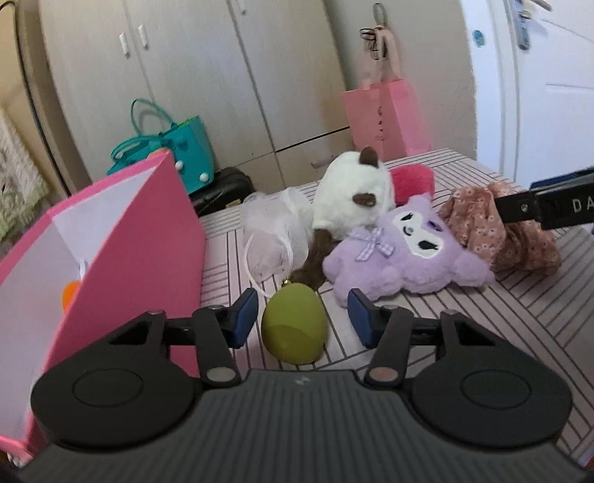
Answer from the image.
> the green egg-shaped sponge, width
0.040 meters
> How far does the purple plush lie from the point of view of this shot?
0.174 meters
